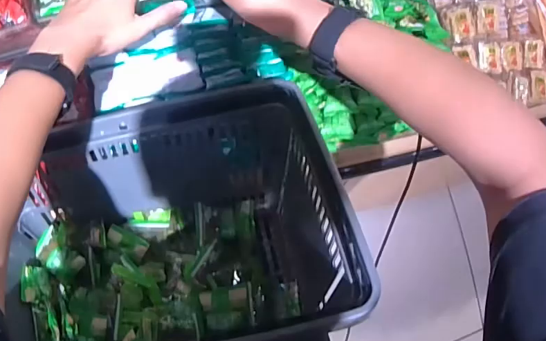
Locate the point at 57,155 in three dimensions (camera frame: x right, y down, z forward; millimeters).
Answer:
(-306, -20, 553)

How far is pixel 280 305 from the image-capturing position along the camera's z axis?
59.2 centimetres

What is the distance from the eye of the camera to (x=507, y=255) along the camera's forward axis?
241mm

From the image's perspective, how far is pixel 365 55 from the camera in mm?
333

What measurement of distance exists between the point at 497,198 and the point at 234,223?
18.48 inches

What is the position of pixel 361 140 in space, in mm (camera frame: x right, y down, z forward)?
(142, -47, 668)

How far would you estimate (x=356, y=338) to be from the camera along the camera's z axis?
1.131 meters

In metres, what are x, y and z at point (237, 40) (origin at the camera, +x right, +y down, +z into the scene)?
(-0.047, -0.184, 0.587)

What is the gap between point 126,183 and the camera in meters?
0.608

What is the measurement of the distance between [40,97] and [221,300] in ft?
1.251

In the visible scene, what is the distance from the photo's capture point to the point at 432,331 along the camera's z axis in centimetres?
111.2

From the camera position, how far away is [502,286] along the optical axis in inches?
9.49

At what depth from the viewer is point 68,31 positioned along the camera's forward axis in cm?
35.0

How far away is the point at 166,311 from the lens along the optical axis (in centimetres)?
56.8
